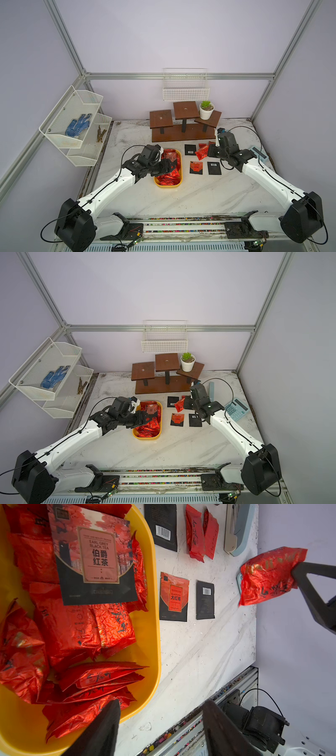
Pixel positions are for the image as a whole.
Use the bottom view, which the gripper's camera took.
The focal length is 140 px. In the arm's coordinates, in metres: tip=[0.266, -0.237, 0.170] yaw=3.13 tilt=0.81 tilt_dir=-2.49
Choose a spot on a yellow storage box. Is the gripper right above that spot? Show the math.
Yellow storage box: pixel (154, 612)
Spot straight below the gripper: (110, 672)
Offset right in the picture: about 0.055 m
Offset up in the picture: about 0.070 m
Picture right, in the arm's axes = (cos(yaw), sin(yaw)) = (cos(3.13), sin(3.13)) = (-1.000, 0.012)
Picture up, in the arm's axes = (-sin(yaw), cos(yaw)) = (-0.012, -1.000)
Move = offset right * picture right + offset up * picture up = 0.055 * (-1.000, 0.012) + 0.070 * (-0.012, -1.000) = (-0.056, -0.069) m
Goal = tip + move = (0.266, -0.237) + (-0.056, -0.069) = (0.210, -0.306) m
Length of the move = sqrt((-0.056)^2 + (-0.069)^2) = 0.089 m
Lined up (within 0.02 m)? 0.089 >= 0.02, so no
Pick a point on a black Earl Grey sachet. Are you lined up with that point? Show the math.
Black Earl Grey sachet: pixel (93, 560)
Spot straight below the gripper: (110, 672)
Offset right in the picture: about -0.021 m
Offset up in the picture: about 0.117 m
Picture right, in the arm's axes = (cos(yaw), sin(yaw)) = (cos(3.13), sin(3.13)) = (-1.000, 0.012)
Picture up, in the arm's axes = (-sin(yaw), cos(yaw)) = (-0.012, -1.000)
Move = offset right * picture right + offset up * picture up = -0.021 * (-1.000, 0.012) + 0.117 * (-0.012, -1.000) = (0.020, -0.117) m
Goal = tip + move = (0.266, -0.237) + (0.020, -0.117) = (0.286, -0.354) m
Length of the move = sqrt(0.020^2 + (-0.117)^2) = 0.119 m
Lined up (within 0.02 m)? 0.119 >= 0.02, so no
